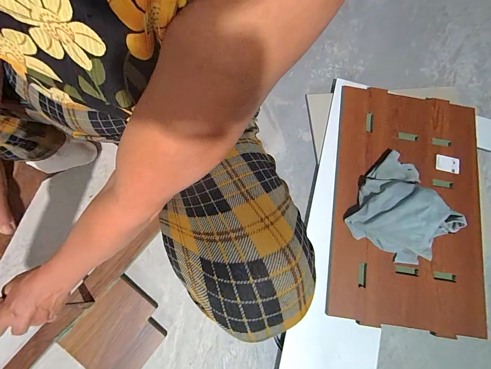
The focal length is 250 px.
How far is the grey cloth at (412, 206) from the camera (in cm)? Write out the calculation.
Opposite edges: (357, 183), (432, 258)
Real size: about 23.2 cm
Apparent size = sqrt((432 - 357)^2 + (258 - 183)^2) = 106 px
Depth = focal length * real size / apparent size = 250 * 23.2 / 106 = 54.7 cm
